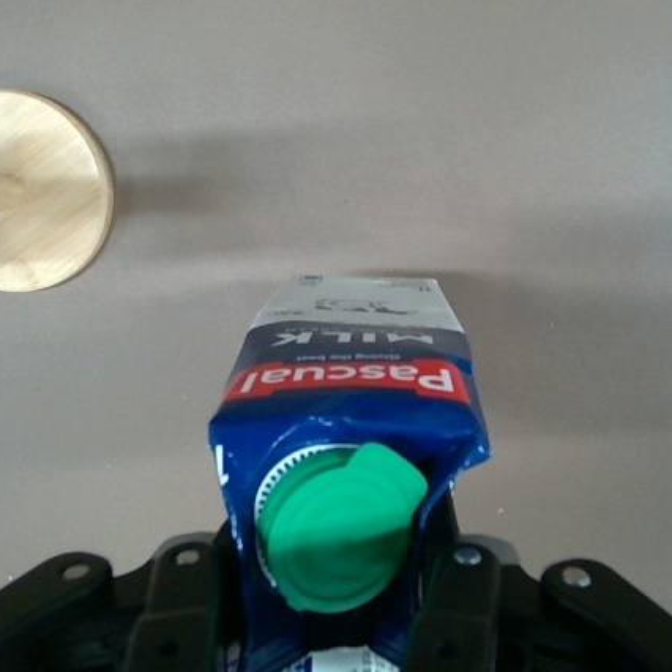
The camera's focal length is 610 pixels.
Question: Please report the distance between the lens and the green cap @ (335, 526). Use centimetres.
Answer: 11.7

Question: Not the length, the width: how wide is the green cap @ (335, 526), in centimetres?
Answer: 3.0

